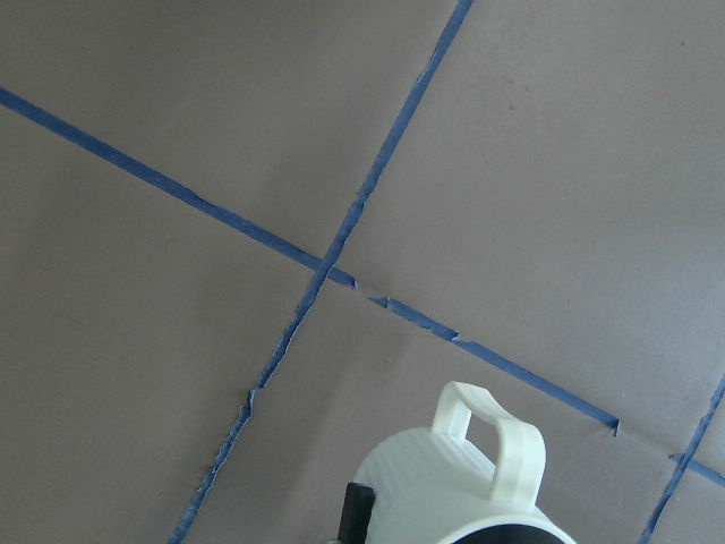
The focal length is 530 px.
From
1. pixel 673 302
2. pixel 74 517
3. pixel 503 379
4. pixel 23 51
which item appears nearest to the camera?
pixel 23 51

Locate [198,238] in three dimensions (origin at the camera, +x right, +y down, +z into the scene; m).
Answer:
(-0.116, -0.026, 0.371)

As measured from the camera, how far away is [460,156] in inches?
16.08

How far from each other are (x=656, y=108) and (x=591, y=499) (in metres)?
0.343

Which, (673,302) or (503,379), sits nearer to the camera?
(503,379)

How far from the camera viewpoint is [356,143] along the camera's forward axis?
1.277 ft

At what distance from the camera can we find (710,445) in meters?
0.491

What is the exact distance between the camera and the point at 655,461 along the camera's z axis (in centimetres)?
47.8

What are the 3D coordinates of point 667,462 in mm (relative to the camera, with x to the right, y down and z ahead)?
(280, 172, 482)

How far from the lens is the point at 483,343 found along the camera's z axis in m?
0.428

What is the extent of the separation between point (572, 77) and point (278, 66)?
23.4 centimetres

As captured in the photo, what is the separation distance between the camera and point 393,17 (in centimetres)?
38.6

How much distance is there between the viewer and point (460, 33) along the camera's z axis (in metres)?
0.399

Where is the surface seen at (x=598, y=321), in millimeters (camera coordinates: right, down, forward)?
(201, 39, 451)

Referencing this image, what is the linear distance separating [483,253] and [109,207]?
27.6cm

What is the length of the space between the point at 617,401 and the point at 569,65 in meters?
0.289

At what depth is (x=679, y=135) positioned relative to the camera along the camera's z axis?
451 mm

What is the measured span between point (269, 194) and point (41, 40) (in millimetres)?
173

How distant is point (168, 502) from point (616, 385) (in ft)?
1.242

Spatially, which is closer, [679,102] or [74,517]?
[74,517]

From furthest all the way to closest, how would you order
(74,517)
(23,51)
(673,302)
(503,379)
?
(673,302), (503,379), (74,517), (23,51)

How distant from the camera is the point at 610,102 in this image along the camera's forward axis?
1.420ft

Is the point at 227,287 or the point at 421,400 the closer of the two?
the point at 227,287
